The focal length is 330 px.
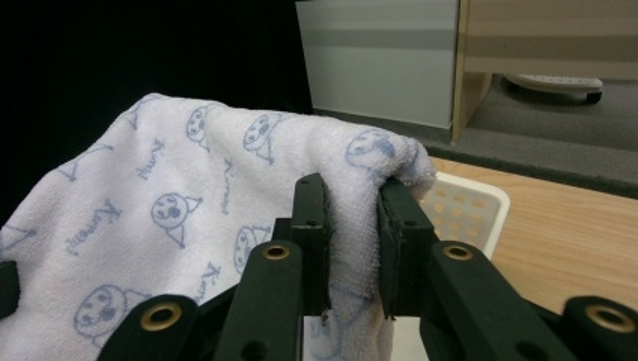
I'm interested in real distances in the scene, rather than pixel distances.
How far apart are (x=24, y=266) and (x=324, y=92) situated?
155.7 cm

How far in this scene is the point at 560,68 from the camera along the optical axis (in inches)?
42.24

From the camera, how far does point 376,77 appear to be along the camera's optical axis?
55.76 inches

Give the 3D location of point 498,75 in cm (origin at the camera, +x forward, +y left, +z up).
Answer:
(179.8, -99.8, 57.7)

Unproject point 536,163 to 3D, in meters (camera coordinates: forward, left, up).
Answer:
(1.220, -0.819, 0.063)

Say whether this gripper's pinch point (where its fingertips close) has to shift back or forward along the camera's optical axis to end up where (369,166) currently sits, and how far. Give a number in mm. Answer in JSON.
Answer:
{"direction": "back", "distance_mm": 23}

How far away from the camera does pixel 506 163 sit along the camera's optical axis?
4.140ft

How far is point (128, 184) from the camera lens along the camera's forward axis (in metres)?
0.16

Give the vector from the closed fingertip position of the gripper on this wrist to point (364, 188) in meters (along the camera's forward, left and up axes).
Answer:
(-0.023, -0.004, 0.004)

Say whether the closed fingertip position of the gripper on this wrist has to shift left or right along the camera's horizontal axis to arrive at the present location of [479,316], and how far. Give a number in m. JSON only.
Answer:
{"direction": "right", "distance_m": 0.017}

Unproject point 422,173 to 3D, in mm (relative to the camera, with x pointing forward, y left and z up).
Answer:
(100, -32, 2)

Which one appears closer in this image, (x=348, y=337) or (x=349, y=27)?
(x=348, y=337)

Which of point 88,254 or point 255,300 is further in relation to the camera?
point 88,254

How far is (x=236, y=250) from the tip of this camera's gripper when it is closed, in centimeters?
5.1

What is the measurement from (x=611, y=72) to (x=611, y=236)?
1038 millimetres

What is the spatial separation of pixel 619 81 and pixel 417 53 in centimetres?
108.3

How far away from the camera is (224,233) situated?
0.458ft

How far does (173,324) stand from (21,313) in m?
0.12

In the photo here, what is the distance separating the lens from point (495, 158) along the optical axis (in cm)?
128.9

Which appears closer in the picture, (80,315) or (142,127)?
(80,315)

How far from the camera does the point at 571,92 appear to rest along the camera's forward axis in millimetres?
1451

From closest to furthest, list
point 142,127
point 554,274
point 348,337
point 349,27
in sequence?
point 348,337
point 142,127
point 554,274
point 349,27

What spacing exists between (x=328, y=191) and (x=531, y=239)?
29.7cm

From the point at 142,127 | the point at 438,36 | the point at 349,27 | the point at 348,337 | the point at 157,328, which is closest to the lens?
the point at 157,328

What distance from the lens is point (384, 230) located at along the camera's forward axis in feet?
0.28

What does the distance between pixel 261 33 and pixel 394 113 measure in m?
0.68

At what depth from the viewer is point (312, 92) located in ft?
5.40
